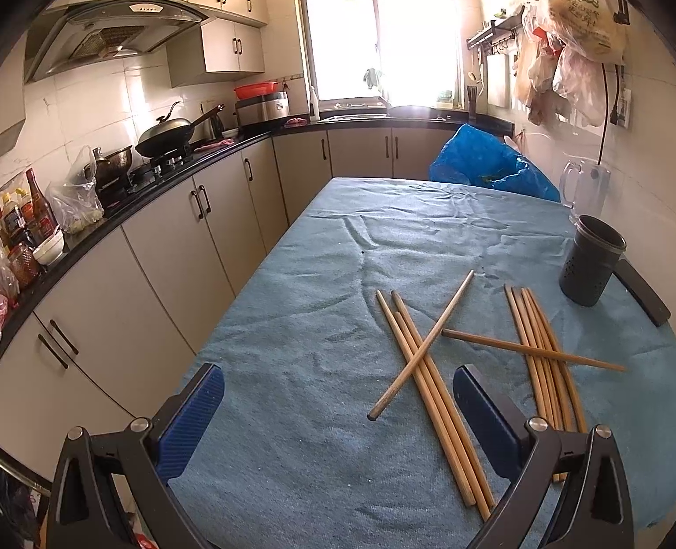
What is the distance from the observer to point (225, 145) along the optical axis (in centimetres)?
118.7

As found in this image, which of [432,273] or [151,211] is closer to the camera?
[432,273]

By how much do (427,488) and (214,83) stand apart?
2.317 metres

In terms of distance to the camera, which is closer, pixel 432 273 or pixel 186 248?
pixel 432 273

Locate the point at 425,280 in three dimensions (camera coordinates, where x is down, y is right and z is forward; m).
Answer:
(0.006, 0.107, 0.320)

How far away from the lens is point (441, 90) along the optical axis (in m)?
1.561

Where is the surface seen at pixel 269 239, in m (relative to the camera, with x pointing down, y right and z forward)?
(-0.219, -0.426, 1.648)

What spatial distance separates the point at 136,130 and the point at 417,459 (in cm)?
170.9

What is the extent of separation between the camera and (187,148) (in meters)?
1.104

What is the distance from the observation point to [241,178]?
1266mm

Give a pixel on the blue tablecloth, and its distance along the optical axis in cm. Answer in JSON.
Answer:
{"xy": [297, 301], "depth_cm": 30.6}

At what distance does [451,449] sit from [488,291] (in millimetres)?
204

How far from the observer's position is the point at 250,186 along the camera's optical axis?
1357mm

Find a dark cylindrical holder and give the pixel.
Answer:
[590, 262]

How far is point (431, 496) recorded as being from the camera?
0.424 ft

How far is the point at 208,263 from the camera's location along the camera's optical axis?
1095 mm

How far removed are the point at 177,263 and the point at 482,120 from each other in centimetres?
193.0

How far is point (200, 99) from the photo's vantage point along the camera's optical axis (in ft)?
4.689

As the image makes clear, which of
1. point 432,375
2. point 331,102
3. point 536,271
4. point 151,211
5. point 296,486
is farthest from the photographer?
point 331,102
